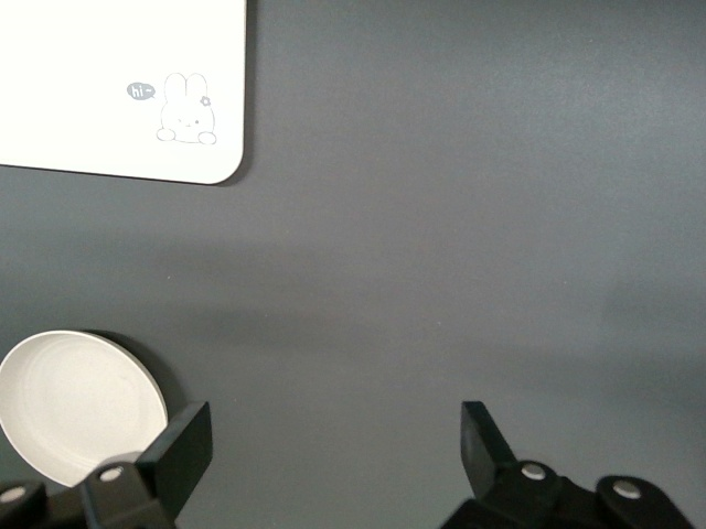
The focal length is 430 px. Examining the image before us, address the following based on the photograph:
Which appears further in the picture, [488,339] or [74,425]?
[74,425]

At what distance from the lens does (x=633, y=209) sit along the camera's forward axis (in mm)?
384

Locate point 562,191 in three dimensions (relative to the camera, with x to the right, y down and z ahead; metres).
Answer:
(0.188, -0.068, 0.386)

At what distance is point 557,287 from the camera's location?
16.07 inches

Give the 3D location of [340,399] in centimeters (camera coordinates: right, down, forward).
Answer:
(-1.7, 14.4, 46.1)

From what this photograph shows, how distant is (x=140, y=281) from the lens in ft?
1.47

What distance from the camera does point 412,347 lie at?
43.8 cm

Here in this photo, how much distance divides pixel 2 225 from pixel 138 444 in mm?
283

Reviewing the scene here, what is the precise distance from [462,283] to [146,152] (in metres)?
0.33

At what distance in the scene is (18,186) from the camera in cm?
43.5

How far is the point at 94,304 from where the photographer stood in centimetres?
46.1

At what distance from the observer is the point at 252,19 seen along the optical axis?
0.38 metres

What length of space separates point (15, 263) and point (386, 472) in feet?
1.53

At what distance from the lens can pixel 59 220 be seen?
441 millimetres

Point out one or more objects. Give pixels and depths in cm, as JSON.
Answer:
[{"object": "plate", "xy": [83, 401], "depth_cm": 48.9}]

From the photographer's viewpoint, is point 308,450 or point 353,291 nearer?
point 353,291

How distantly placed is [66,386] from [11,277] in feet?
0.45

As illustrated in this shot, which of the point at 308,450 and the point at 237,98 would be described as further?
the point at 308,450
